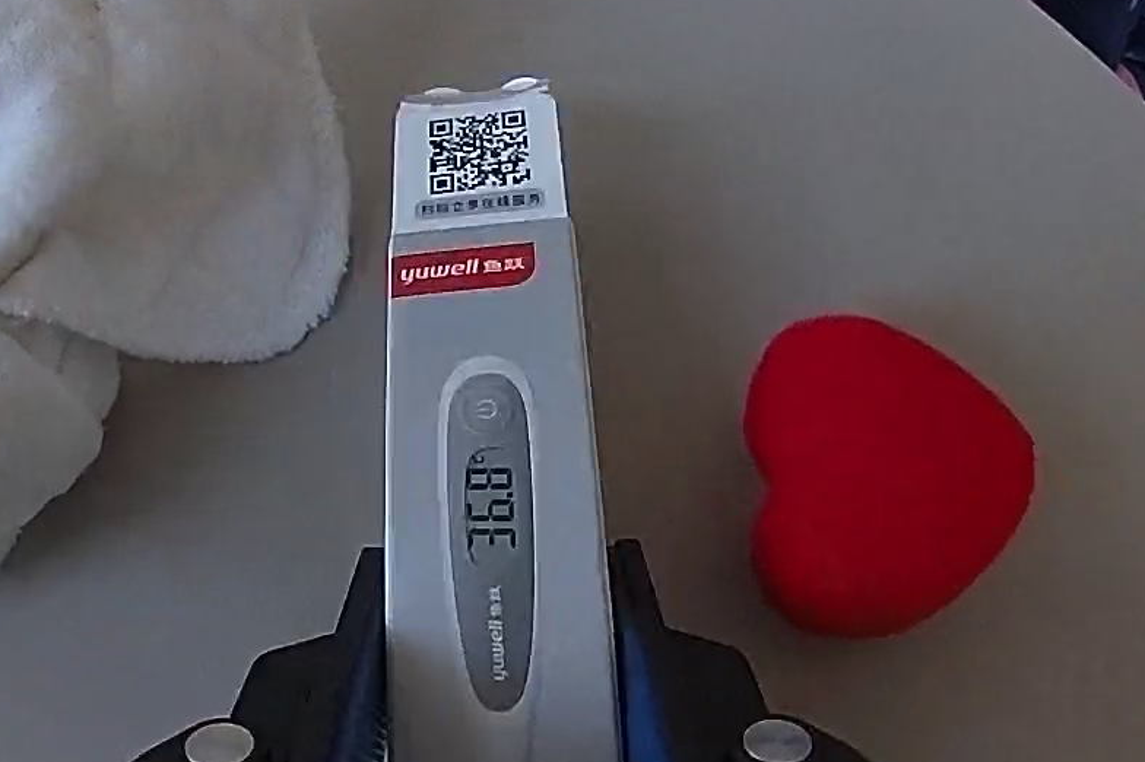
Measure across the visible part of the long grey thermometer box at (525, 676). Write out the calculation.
Real size ≈ 2.5 cm
Edges: (389, 682), (614, 673)
Size in the image = √((614 - 389)² + (682 - 673)²) = 225 px
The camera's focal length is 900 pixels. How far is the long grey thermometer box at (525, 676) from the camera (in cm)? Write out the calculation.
Depth = focal length × real size / size in the image = 900 × 2.5 / 225 = 10.0 cm
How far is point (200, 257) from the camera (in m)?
0.134
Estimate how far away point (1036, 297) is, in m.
0.152
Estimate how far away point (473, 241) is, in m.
0.122
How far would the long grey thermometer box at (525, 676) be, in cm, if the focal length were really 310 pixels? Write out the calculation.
Depth = focal length × real size / size in the image = 310 × 2.5 / 225 = 3.4 cm
